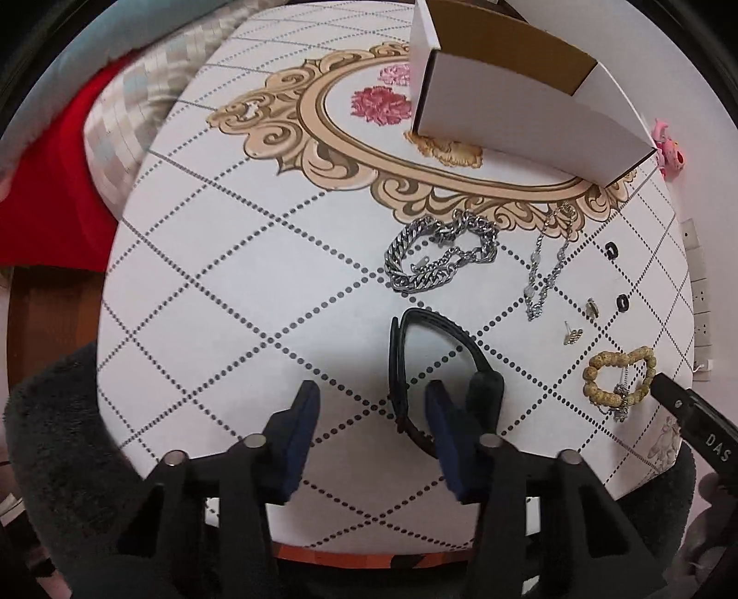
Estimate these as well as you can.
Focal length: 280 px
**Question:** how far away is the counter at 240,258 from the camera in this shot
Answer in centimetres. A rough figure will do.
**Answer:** 14

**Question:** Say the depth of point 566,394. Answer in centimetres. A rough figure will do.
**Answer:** 14

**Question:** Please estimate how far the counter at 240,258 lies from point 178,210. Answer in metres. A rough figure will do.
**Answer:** 0.07

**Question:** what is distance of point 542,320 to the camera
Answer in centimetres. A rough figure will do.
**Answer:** 15

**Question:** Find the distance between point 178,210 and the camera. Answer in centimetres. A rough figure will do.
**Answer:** 15

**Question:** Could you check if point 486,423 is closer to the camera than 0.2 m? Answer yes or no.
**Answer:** Yes

